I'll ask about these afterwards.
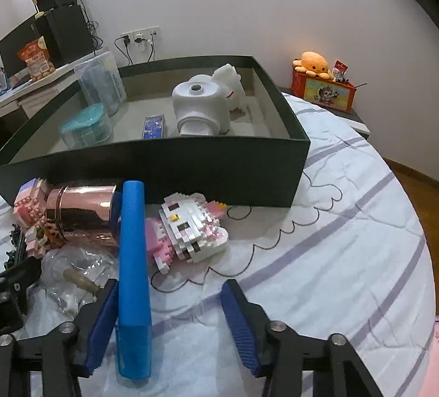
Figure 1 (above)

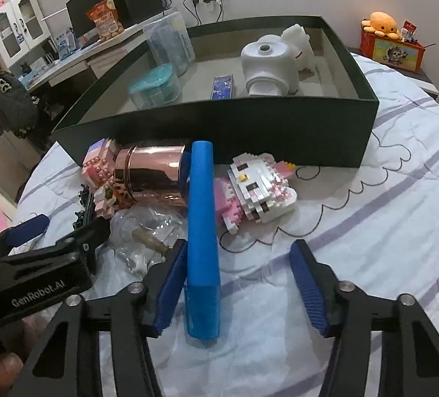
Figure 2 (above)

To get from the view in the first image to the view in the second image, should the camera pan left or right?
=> Left.
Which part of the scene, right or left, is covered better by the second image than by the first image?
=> Left.
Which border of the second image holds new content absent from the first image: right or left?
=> Left.
